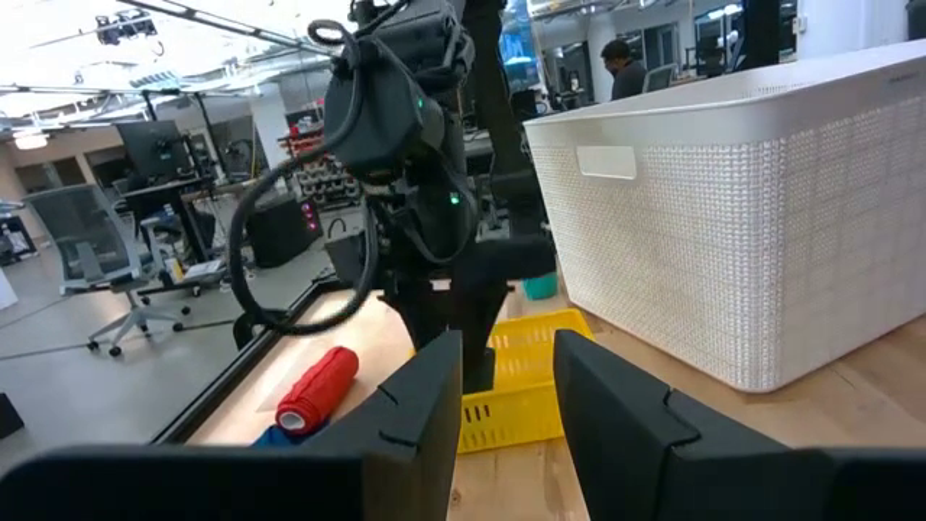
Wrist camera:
With respect to the gripper tips, the lateral displacement of the white perforated bin at (734, 183) is 0.154 m to the right.
The along-axis distance from the fingertips to the white perforated bin at (734, 183) works out to 0.191 m.
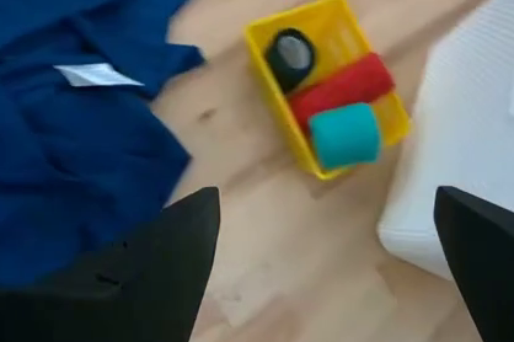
With respect to the gripper tips, the lateral displacement of the cloth at (42, 163) is 0.183 m to the left.
The along-axis distance from the fingertips to the cloth at (42, 163) works out to 0.150 m.
